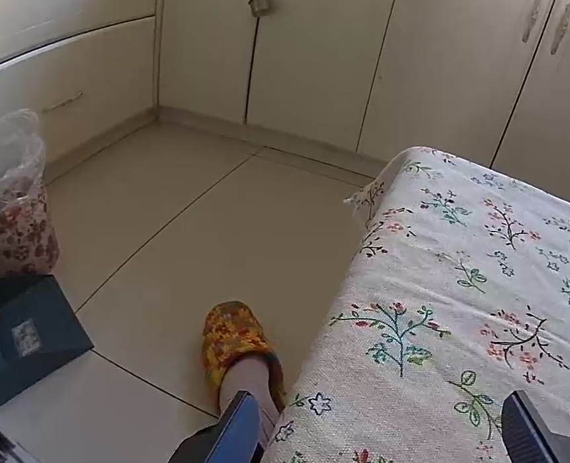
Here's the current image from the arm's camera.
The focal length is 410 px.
- blue box position in the image: x=31, y=332
- pixel x=202, y=170 z distance from camera: 115 centimetres
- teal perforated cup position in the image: no teal perforated cup in this image
- the floral tablecloth at x=414, y=458 distance from lens: 13 centimetres
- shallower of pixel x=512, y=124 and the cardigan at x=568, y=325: cardigan not visible
- camera proximity pixel x=529, y=237 vs pixel x=164, y=403: pixel x=529, y=237
